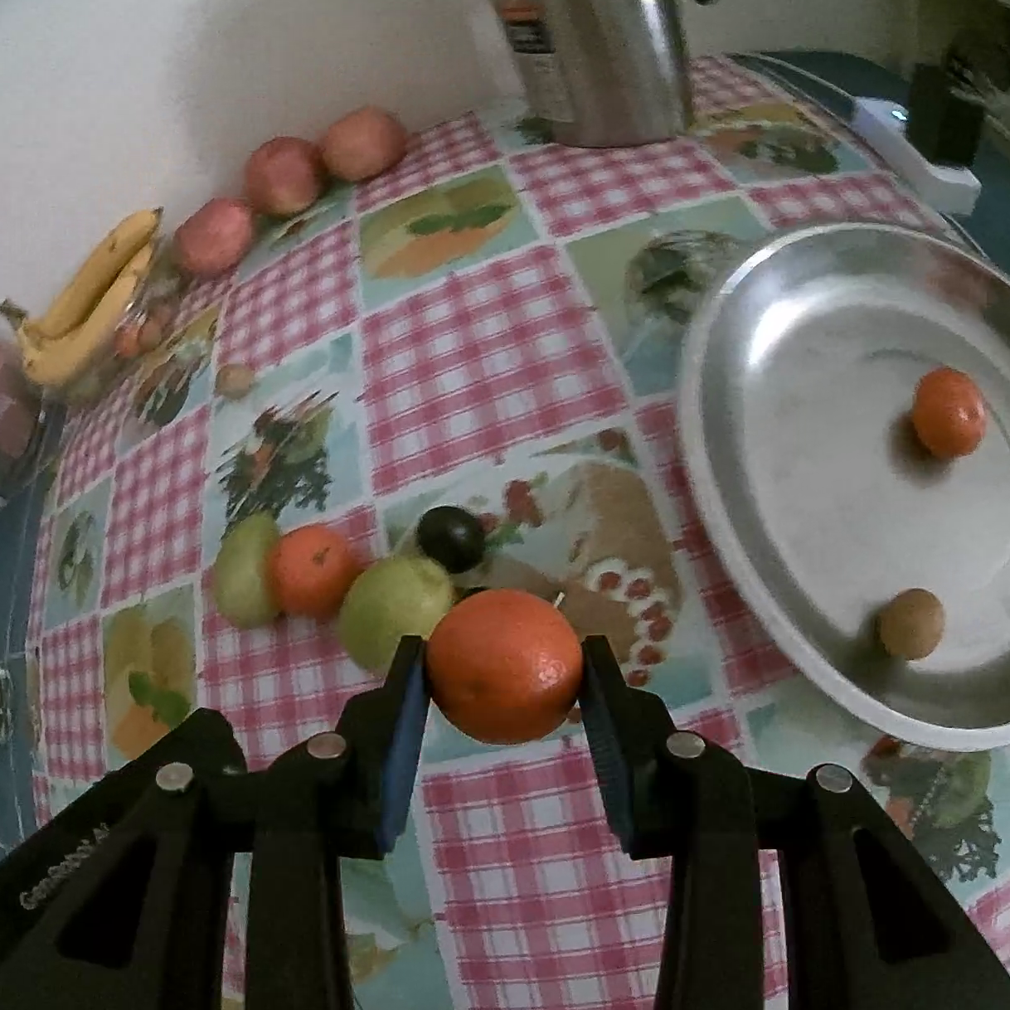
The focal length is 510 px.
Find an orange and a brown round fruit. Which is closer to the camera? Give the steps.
Orange: pixel (502, 655), depth ≈ 10.4 cm
Brown round fruit: pixel (913, 618), depth ≈ 12.9 cm
Comparison: 10.4 < 12.9
Closer to the camera: orange
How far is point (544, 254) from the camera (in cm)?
25.9
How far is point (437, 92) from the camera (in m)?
0.34
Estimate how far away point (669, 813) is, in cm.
6.6
